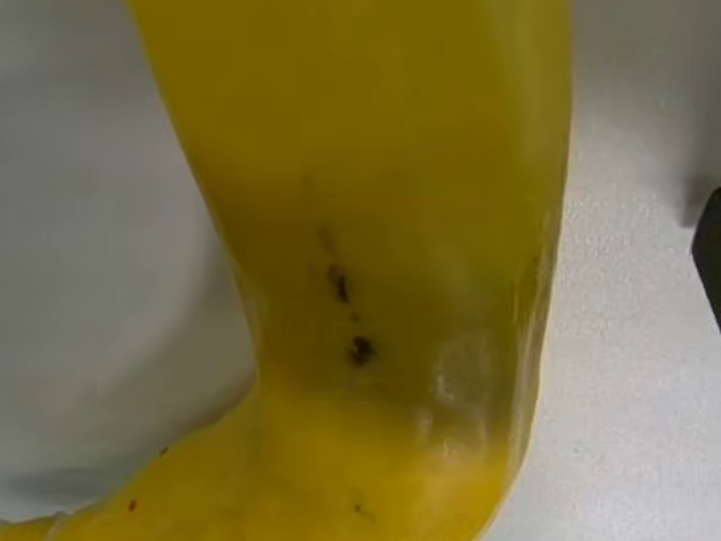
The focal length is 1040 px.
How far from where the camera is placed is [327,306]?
10.3cm

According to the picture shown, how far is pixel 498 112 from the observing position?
89 mm

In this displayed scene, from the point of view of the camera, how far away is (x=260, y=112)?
9.0 centimetres

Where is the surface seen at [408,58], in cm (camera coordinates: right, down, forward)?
(0.3, -1.7, 8.4)

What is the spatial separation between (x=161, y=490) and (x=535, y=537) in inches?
2.99

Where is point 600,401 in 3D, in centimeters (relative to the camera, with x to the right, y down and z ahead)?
(3.6, 2.0, 16.4)

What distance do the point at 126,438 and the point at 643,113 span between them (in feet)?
0.345

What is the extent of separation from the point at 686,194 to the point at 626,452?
56 millimetres

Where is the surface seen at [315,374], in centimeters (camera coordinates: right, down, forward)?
(-0.5, 1.1, 11.0)

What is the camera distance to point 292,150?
3.59 inches

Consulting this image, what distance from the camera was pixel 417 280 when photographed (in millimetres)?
98

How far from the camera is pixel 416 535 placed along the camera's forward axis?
124 millimetres

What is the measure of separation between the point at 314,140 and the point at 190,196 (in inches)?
2.03

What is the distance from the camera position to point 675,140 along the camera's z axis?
5.01 inches

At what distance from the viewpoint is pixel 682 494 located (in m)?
0.181

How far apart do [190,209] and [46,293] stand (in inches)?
1.23

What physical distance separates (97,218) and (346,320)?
0.053 metres

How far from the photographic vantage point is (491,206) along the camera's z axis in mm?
95

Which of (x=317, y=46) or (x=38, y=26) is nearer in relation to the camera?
(x=317, y=46)
